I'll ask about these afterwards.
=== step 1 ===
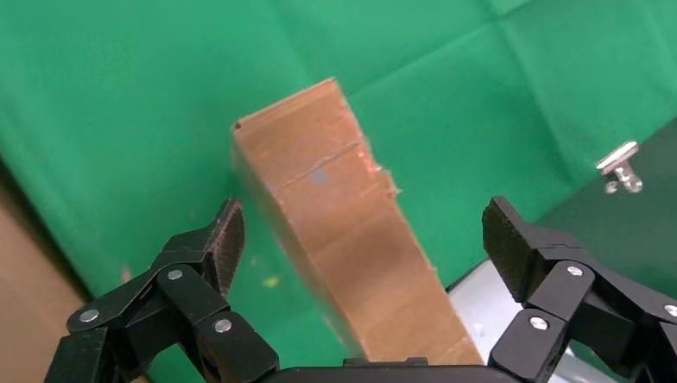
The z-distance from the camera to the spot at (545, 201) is 53.1 cm.
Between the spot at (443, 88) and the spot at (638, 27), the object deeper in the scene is the spot at (638, 27).
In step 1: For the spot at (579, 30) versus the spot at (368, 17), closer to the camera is the spot at (368, 17).
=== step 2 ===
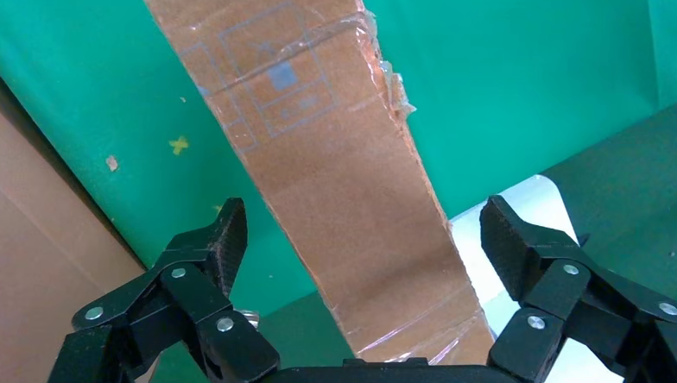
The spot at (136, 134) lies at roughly 35.8 cm from the camera.
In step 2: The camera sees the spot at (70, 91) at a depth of 33.6 cm.
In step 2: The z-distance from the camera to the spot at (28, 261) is 28.4 cm.
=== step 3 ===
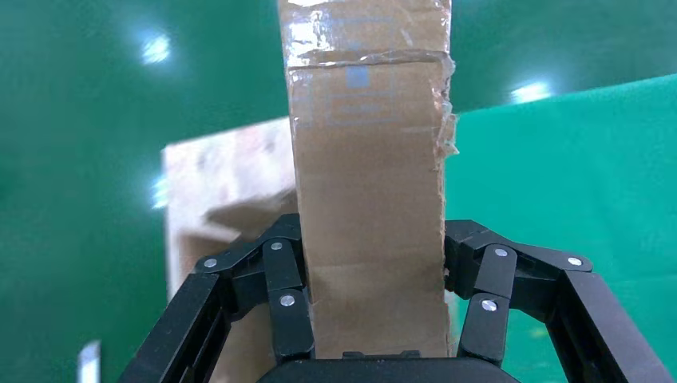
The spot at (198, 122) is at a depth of 63.5 cm.
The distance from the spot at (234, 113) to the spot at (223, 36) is 15.8 cm.
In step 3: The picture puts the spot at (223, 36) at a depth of 65.4 cm.
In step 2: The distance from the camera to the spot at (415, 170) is 14.4 cm.
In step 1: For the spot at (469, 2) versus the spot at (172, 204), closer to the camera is the spot at (172, 204).
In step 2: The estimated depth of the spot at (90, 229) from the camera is 36.9 cm.
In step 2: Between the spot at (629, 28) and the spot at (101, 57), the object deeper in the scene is the spot at (629, 28).
